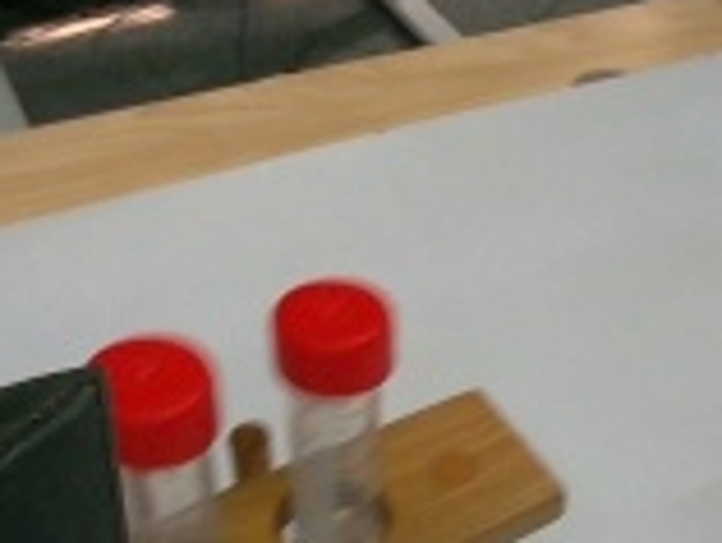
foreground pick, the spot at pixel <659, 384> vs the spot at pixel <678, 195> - the spot at pixel <659, 384>
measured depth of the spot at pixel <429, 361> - 34.8 cm
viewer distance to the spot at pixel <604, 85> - 50.2 cm
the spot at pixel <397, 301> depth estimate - 37.4 cm
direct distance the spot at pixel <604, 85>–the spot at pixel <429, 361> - 22.2 cm
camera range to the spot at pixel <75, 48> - 180.9 cm
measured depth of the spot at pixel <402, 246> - 39.9 cm
